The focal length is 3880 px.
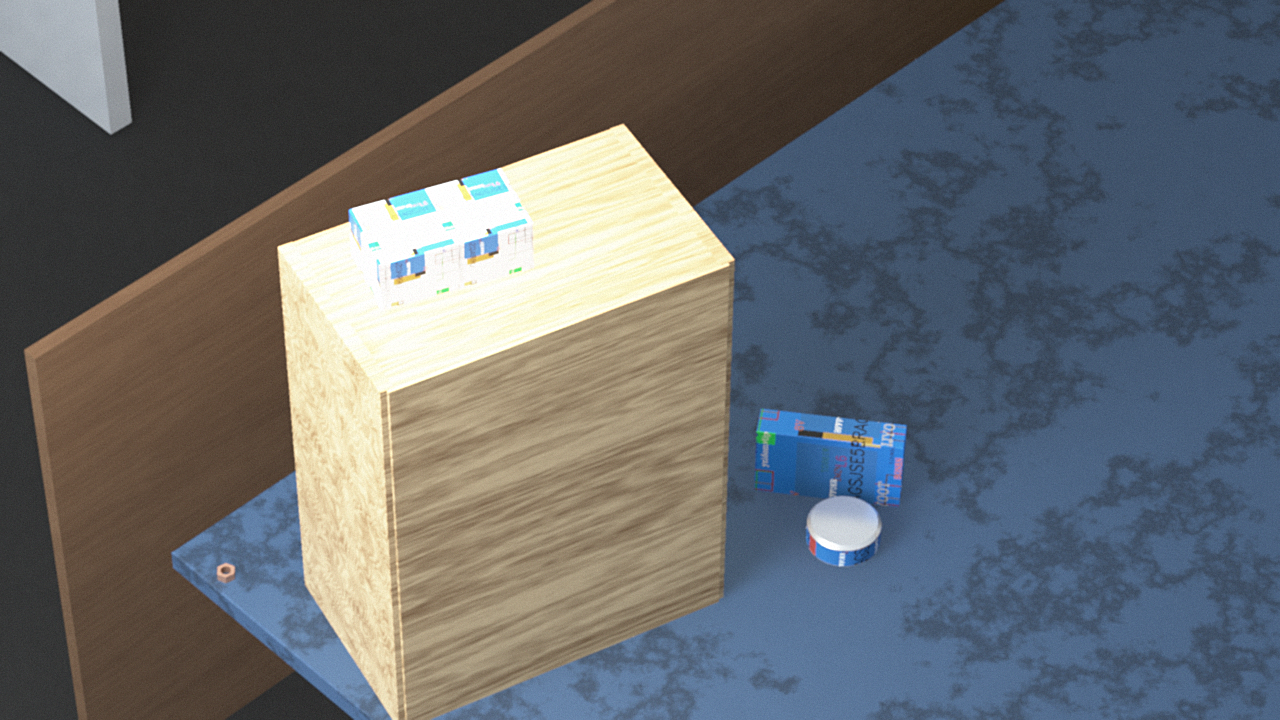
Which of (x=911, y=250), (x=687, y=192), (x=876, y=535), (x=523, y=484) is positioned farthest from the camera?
(x=687, y=192)

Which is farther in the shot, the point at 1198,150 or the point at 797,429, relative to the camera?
the point at 1198,150

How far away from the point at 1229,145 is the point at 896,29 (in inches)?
25.10

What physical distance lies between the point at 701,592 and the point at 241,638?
892 mm

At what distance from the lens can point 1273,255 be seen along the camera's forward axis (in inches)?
189.06

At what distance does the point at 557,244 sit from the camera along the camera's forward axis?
4040 mm

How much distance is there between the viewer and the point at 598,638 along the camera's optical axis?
4.32m

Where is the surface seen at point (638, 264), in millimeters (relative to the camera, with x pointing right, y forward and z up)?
(-2, 4020, 99)

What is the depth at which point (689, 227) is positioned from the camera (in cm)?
406.0

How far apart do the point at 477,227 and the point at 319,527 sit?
1.562 feet

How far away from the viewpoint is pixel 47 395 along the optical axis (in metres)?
4.47

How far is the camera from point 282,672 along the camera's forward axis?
16.863 feet

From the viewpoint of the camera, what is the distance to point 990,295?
15.577ft

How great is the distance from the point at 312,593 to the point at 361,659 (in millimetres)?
130

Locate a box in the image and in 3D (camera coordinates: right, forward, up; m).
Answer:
(441, 239), at (-0.202, 3.951, 0.123)

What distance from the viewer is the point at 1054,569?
4.43 meters

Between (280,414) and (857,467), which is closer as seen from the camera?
(857,467)

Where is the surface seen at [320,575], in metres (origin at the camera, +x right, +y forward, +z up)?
(-0.356, 4.329, -0.240)
